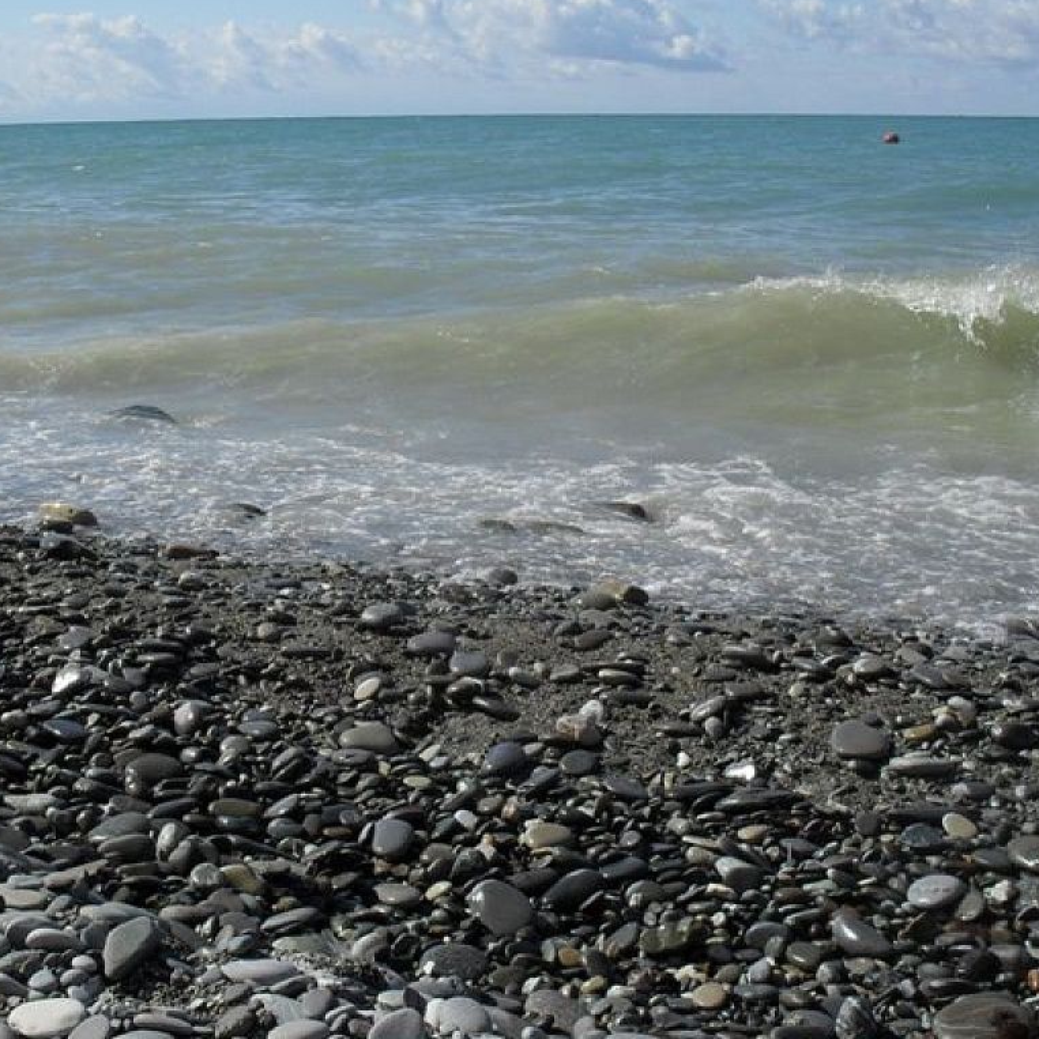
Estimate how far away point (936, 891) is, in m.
3.986
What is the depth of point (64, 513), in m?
7.844
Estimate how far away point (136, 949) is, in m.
3.401
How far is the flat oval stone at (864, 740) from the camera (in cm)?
488.7
